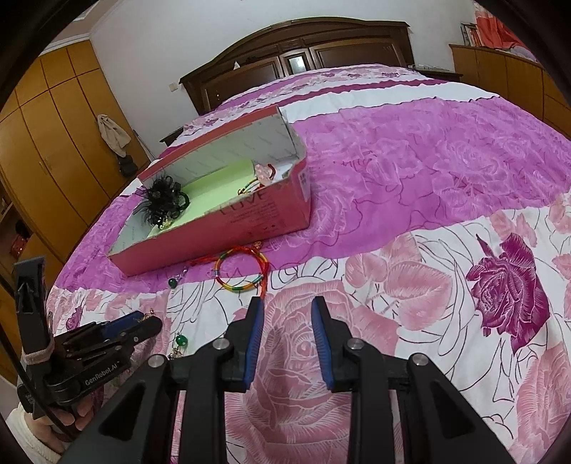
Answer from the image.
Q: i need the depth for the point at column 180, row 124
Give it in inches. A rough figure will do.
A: 70 inches
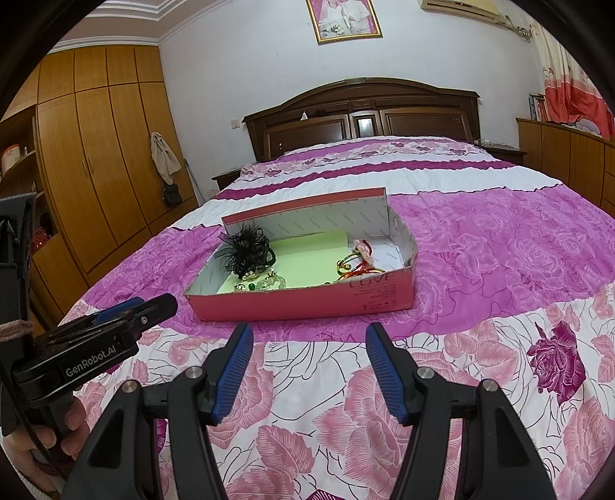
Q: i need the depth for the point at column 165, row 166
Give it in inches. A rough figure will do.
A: 72 inches
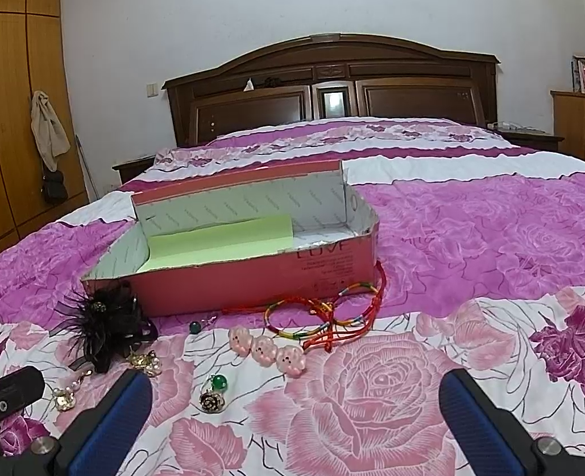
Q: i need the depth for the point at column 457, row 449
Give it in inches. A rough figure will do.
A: 5 inches
